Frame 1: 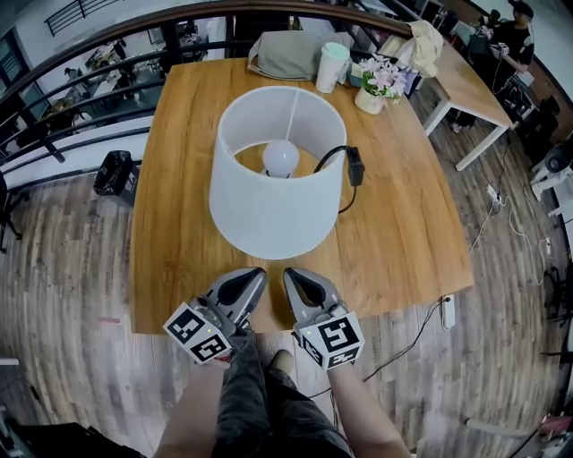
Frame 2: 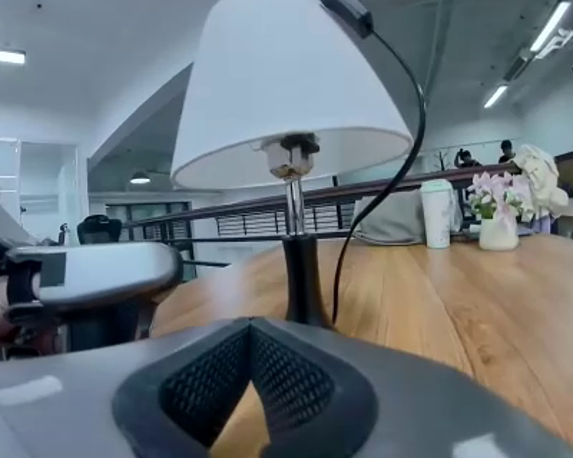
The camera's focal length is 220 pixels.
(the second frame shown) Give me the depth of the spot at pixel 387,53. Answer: 81.8 in.
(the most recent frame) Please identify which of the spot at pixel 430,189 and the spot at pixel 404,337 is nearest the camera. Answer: The spot at pixel 404,337.
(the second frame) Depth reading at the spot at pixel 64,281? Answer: 3.1 in.
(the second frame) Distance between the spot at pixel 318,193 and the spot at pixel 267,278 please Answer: 25.2 in.
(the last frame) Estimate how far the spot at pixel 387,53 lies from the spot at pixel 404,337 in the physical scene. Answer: 121.4 in.
